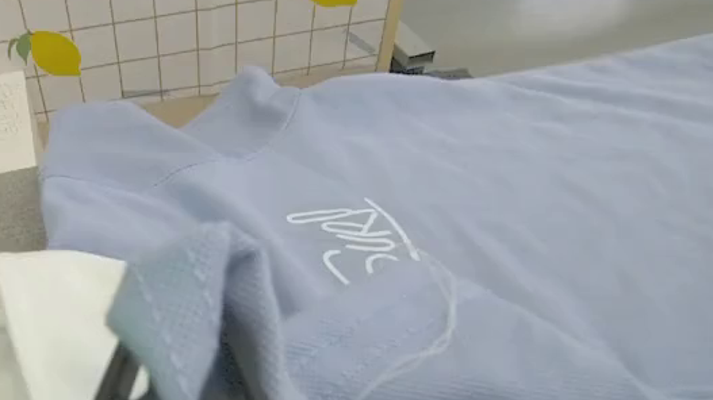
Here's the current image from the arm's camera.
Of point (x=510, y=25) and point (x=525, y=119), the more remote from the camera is point (x=510, y=25).
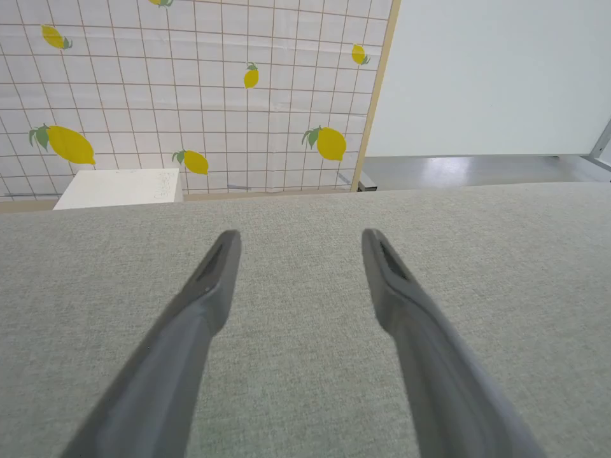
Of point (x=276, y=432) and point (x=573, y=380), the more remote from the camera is point (x=573, y=380).
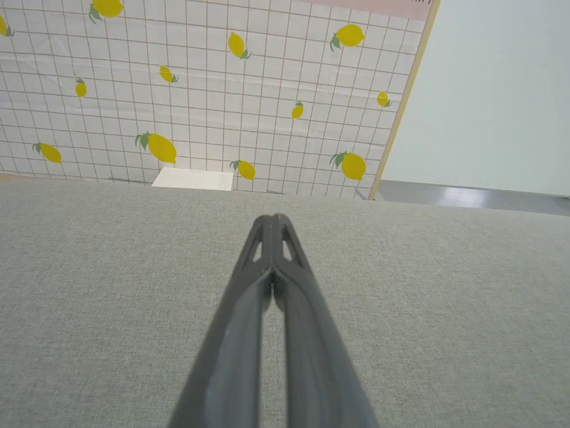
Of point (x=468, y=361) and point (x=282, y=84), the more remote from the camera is point (x=282, y=84).
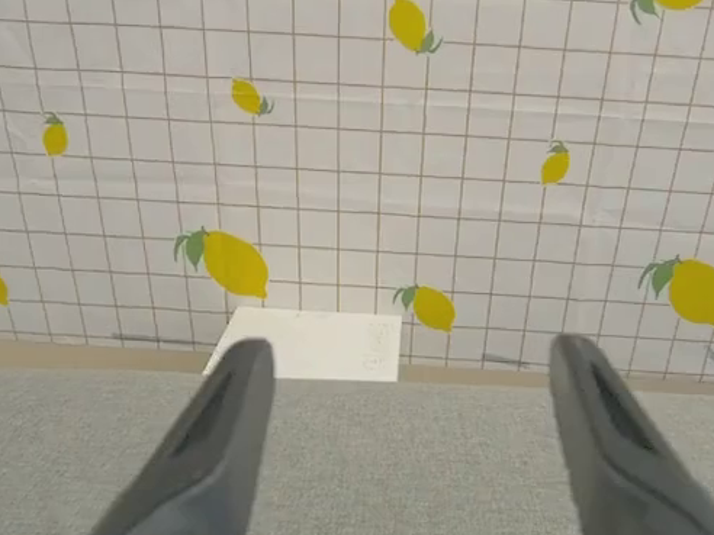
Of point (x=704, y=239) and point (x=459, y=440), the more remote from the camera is point (x=704, y=239).
